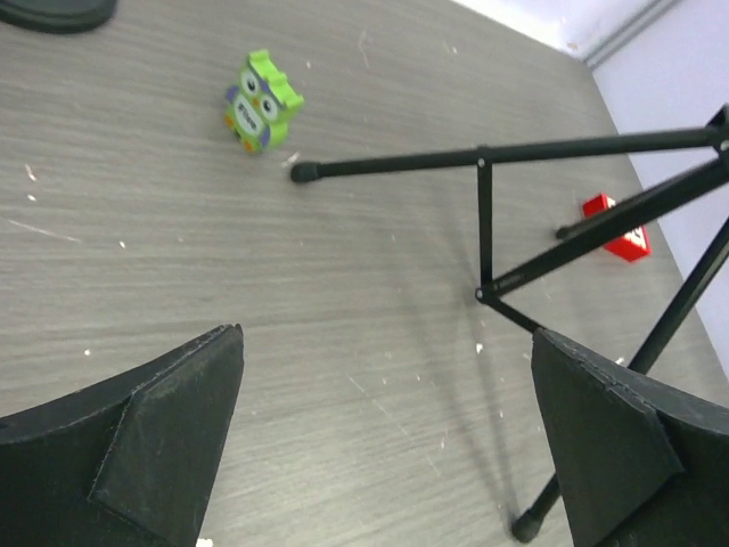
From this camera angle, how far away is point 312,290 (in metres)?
0.386

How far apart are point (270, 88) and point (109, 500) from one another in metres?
0.324

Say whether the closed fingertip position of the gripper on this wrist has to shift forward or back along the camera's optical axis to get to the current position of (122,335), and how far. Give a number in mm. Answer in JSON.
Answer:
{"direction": "forward", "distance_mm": 153}

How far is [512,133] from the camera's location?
649mm

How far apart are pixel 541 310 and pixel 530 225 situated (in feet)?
0.372

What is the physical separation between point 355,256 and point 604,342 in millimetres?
345

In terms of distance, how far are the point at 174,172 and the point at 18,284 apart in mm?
125

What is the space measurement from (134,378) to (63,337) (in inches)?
8.71

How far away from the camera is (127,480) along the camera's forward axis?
3.40 inches

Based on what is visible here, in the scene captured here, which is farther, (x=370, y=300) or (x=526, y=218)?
(x=526, y=218)

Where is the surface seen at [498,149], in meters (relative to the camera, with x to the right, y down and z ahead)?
(0.095, -0.087, 0.341)

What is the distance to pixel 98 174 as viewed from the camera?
33.4 centimetres

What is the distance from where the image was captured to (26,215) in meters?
0.301

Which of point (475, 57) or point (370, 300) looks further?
point (475, 57)

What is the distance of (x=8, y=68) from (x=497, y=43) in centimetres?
62.4

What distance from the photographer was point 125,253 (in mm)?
323

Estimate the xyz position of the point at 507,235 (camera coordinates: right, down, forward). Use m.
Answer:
(0.163, -0.043, 0.551)

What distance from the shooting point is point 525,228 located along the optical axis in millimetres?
575

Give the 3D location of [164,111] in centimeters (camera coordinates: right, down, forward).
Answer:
(-15.0, -12.2, 37.9)

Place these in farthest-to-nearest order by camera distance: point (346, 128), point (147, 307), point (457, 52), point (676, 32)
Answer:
point (676, 32)
point (457, 52)
point (346, 128)
point (147, 307)

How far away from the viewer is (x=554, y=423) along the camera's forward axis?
0.123 meters

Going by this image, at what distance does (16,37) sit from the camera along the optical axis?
13.46 inches

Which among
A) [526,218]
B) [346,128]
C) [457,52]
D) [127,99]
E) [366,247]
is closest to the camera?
[127,99]

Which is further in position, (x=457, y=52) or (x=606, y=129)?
(x=606, y=129)

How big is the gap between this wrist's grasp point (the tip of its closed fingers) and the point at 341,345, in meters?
0.234

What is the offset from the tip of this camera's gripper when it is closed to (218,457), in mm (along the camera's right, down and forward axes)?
(-45, 29, -19)

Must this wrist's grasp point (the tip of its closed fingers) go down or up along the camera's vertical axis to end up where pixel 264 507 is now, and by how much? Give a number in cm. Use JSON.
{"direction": "down", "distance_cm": 12.5}
